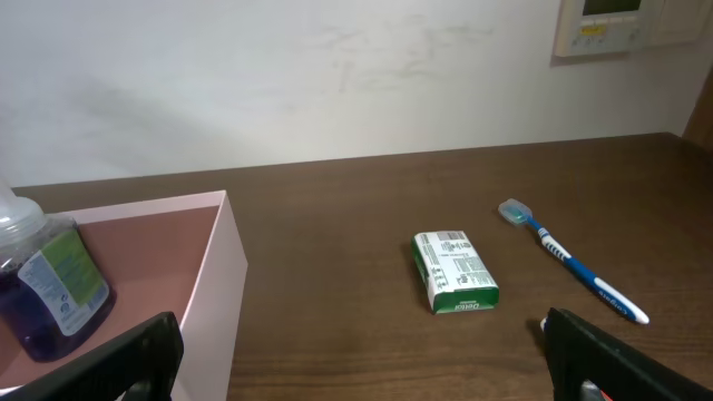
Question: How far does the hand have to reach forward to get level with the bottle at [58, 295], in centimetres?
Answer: Approximately 15.7 centimetres.

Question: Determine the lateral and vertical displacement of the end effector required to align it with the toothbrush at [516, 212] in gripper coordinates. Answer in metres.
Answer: Move the gripper 0.188 metres right and 0.117 metres down.

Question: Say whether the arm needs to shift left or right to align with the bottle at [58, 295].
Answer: The bottle at [58, 295]? left.

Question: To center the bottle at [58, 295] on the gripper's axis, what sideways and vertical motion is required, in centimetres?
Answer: The alignment correction needed for the bottle at [58, 295] in the gripper's own frame is 24.0 centimetres left and 12.0 centimetres down.

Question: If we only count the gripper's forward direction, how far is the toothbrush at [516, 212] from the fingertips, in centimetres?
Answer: That'd be 30.6 centimetres.

